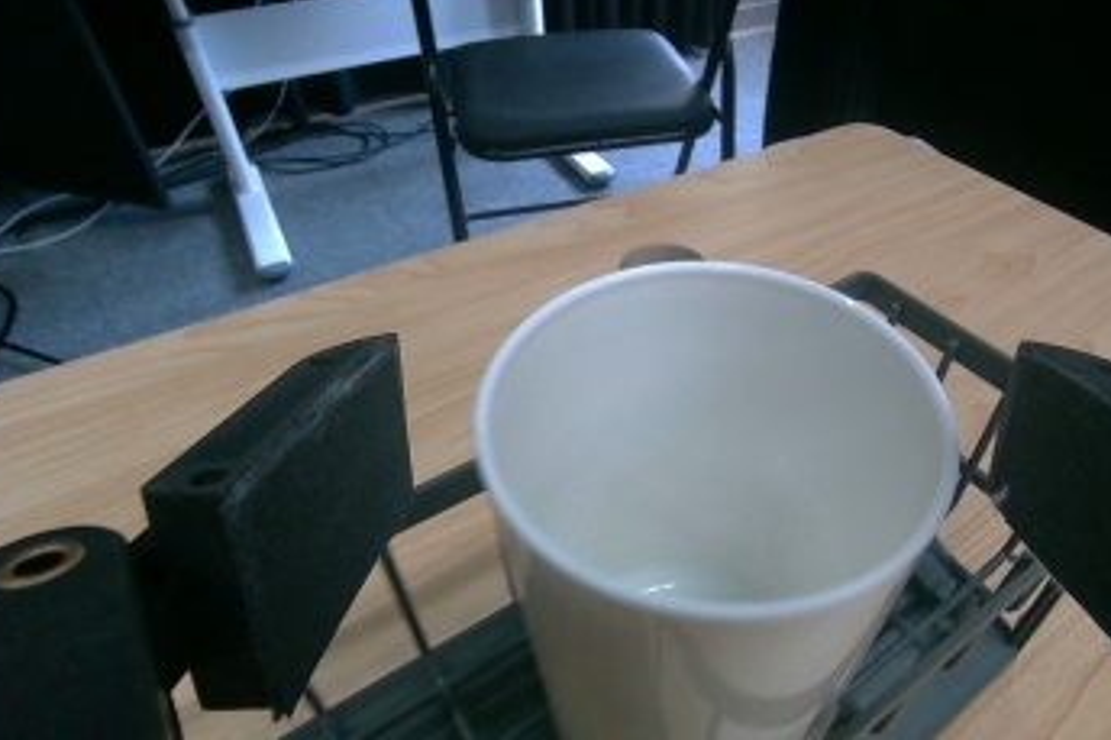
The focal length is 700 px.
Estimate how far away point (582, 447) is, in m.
0.138
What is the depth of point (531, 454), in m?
0.124
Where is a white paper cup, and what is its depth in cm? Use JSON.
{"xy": [718, 450], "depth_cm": 14.8}
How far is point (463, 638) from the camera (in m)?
0.189
